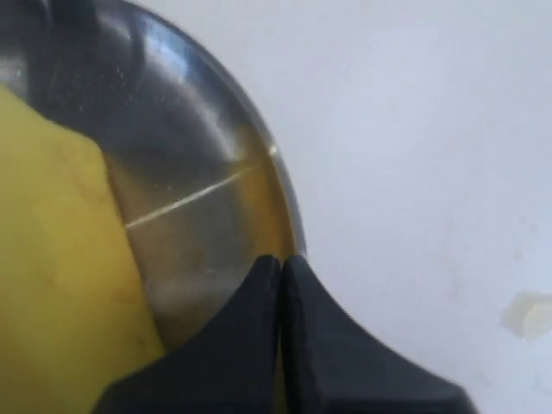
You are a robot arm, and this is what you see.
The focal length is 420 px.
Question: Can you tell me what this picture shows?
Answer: A yellow object sits in a shiny, round metal dish on a white surface, with the dark tips of a gripper at the bottom edge.

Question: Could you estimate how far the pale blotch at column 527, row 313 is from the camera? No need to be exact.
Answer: That's 145 millimetres.

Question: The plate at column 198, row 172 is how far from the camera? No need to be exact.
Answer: 164 millimetres, roughly.

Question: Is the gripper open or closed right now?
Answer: It looks closed, with its two dark fingertips together.

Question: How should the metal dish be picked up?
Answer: Grip it gently by the rim and keep it level so that what's in it doesn't slide out.

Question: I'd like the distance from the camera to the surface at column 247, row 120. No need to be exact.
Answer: 172 millimetres or so.

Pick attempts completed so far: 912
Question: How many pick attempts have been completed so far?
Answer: So far, 912 pick attempts have been completed.

